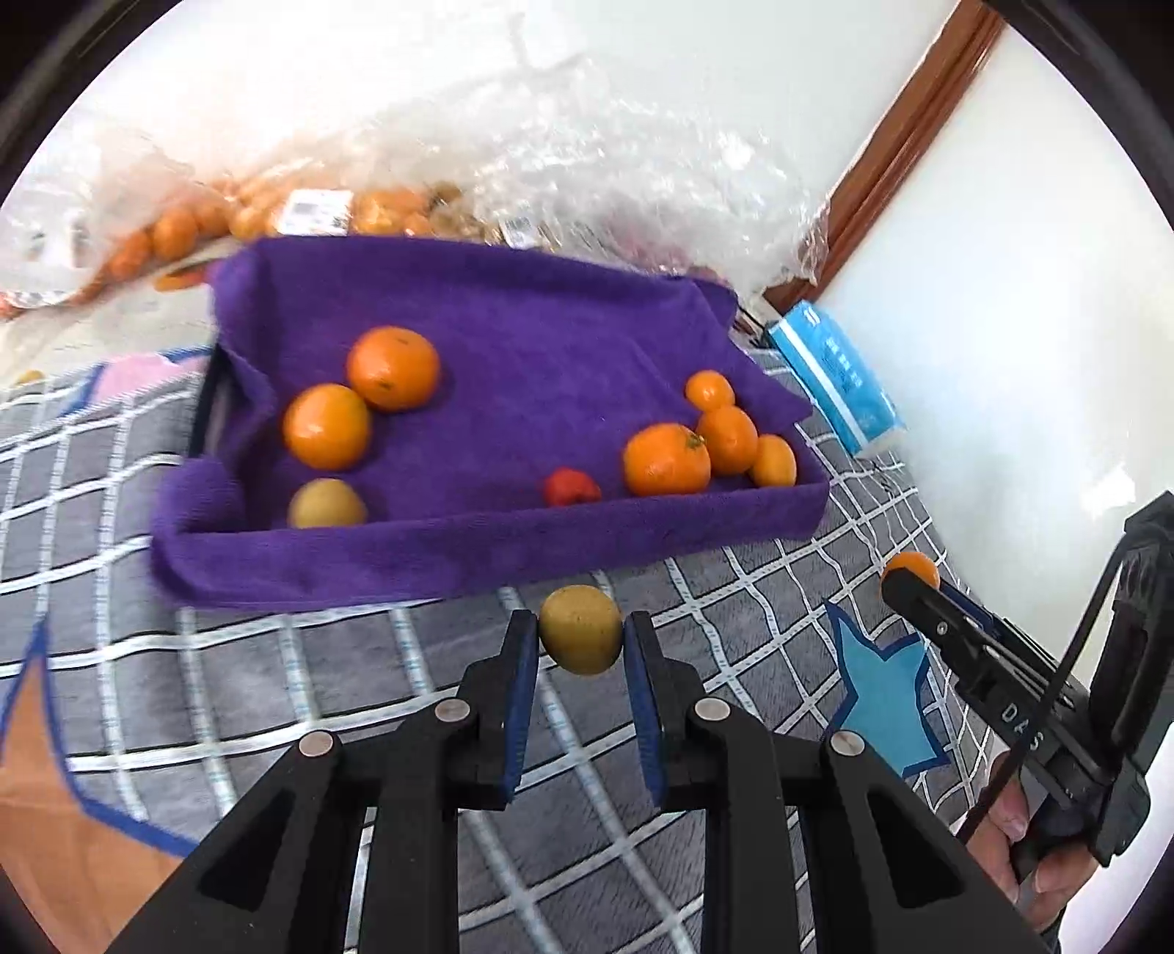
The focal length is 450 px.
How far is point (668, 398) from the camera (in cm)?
27.6
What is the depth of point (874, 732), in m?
0.197
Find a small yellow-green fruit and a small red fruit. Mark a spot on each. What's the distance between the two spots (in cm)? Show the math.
Small yellow-green fruit: at (582, 628), depth ≈ 11.5 cm
Small red fruit: at (571, 486), depth ≈ 18.4 cm
Offset in the image plane ≈ 4.0 cm
Depth offset = 18.4 − 11.5 = 6.9 cm
Distance = √(offset in the image plane² + depth offset²) = √(4.0² + 6.9²) = 8.0 cm
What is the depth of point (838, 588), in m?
0.254
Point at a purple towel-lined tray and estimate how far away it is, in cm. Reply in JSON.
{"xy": [456, 551], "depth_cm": 14.4}
